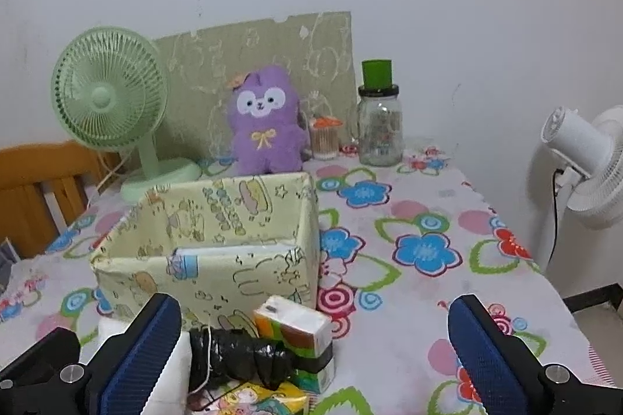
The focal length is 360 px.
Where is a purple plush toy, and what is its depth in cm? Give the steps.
Location: (269, 138)
Edges: (230, 126), (297, 116)
Span in the image = √((297 - 230)² + (126 - 116)²) = 68 px
Physical span ≈ 12.6 cm
Distance = focal length × physical span / span in the image = 360 × 12.6 / 68 = 66.7 cm
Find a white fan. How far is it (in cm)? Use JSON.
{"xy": [609, 156], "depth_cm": 55.7}
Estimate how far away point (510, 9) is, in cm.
62.6
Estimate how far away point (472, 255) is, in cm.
38.6
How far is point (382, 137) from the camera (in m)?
0.615
